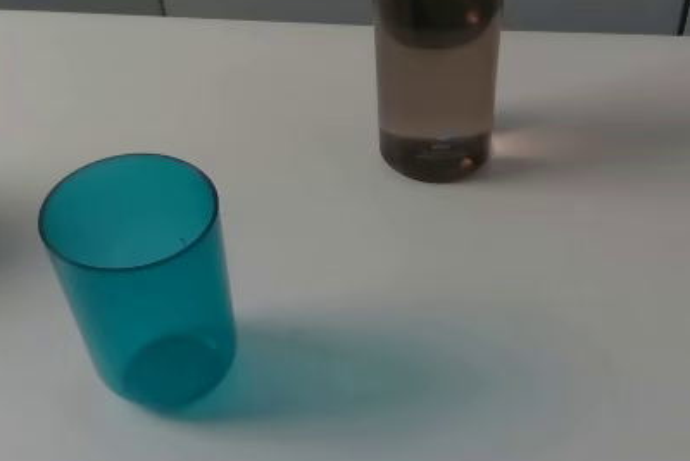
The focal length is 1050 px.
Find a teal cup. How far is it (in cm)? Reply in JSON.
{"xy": [142, 280], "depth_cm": 39.6}
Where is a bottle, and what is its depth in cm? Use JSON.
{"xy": [437, 47], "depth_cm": 51.3}
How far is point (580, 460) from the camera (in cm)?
45.1
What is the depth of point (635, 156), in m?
0.59
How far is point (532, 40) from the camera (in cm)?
66.8
